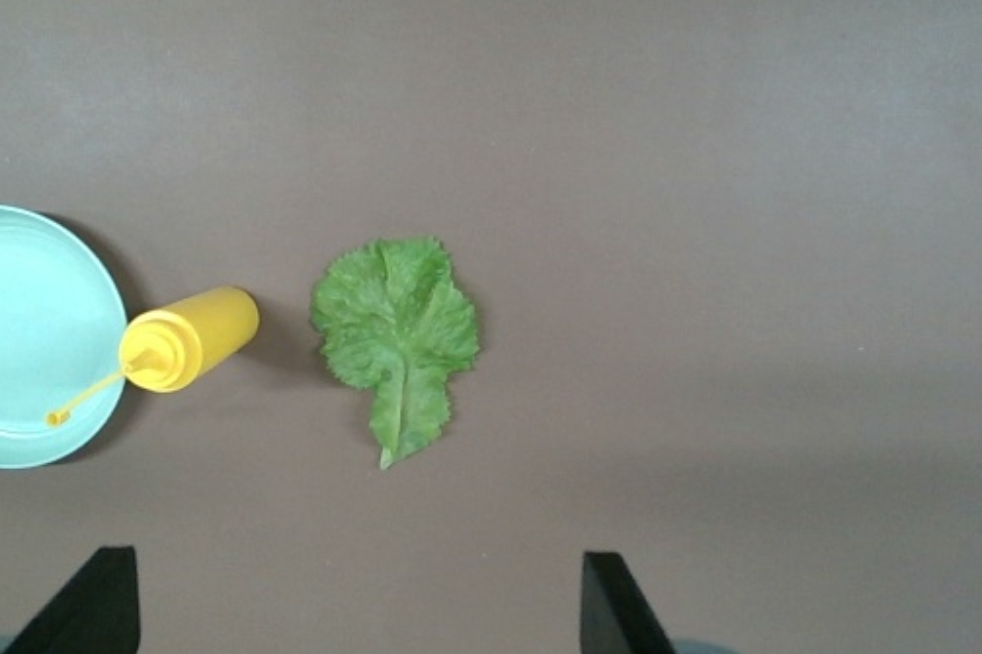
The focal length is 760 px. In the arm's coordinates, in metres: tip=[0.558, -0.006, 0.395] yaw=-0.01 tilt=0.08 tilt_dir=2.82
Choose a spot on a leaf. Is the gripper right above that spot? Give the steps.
Leaf: at (393, 315)
Spot straight below the gripper: (435, 328)
Offset right in the picture: about -0.030 m
Offset up in the picture: about 0.010 m
Picture right, in the arm's axes = (cos(yaw), sin(yaw)) = (cos(-0.01), sin(-0.01)) = (1.000, -0.010)
Picture up, in the arm's axes = (-sin(yaw), cos(yaw)) = (0.010, 1.000)
Move = offset right * picture right + offset up * picture up = -0.030 * (1.000, -0.010) + 0.010 * (0.010, 1.000) = (-0.030, 0.010) m
Target = tip + move = (0.558, -0.006) + (-0.030, 0.010) = (0.528, 0.004) m
Distance to move = sqrt((-0.030)^2 + 0.010^2) = 0.032 m
Lined up (within 0.02 m)? 0.032 >= 0.02, so no
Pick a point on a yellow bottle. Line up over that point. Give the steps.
Yellow bottle: at (170, 344)
Spot straight below the gripper: (435, 328)
Offset right in the picture: about -0.141 m
Offset up in the picture: about 0.010 m, after correcting for the viewing angle (in raw pixels, the point is below the landing spot)
Picture right, in the arm's axes = (cos(yaw), sin(yaw)) = (cos(-0.01), sin(-0.01)) = (1.000, -0.010)
Picture up, in the arm's axes = (-sin(yaw), cos(yaw)) = (0.010, 1.000)
Move = offset right * picture right + offset up * picture up = -0.141 * (1.000, -0.010) + 0.010 * (0.010, 1.000) = (-0.141, 0.011) m
Target = tip + move = (0.558, -0.006) + (-0.141, 0.011) = (0.417, 0.005) m
Distance to move = sqrt((-0.141)^2 + 0.011^2) = 0.141 m
Already lined up (within 0.02 m)? 0.141 >= 0.02, so no
